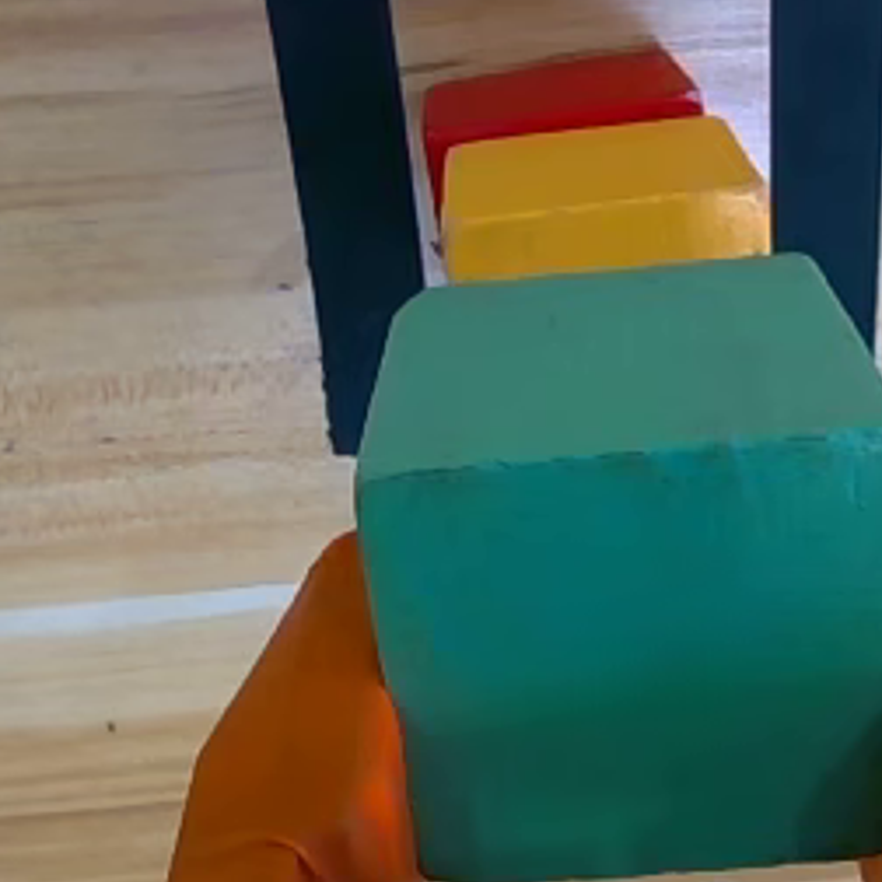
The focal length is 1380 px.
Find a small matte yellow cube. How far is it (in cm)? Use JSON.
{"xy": [642, 194], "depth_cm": 15.8}
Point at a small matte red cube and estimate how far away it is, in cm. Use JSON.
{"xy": [603, 89], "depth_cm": 22.2}
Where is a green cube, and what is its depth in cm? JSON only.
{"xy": [635, 481], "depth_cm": 9.7}
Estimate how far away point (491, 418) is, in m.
0.10
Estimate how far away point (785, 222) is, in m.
0.24
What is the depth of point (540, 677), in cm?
10.6
